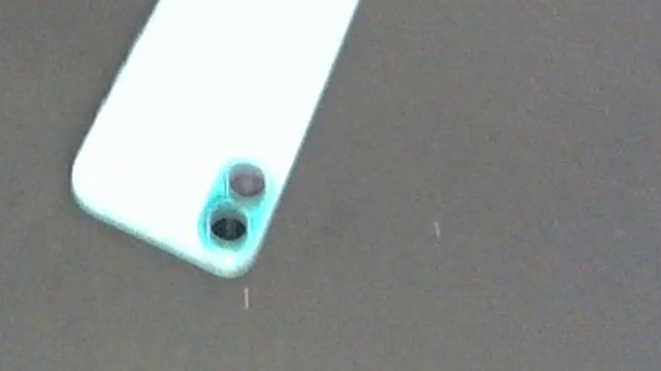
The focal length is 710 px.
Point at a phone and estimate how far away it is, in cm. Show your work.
Location: (185, 160)
Endpoints: (138, 37), (310, 120)
Span in pixels = √((310 − 138)² + (120 − 37)²) = 191 px
Actual span ≈ 7.2 cm
Depth = focal length × actual span / span in pixels = 710 × 7.2 / 191 = 26.8 cm
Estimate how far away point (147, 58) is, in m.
0.262
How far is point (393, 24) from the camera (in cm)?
30.5
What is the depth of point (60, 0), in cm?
26.4
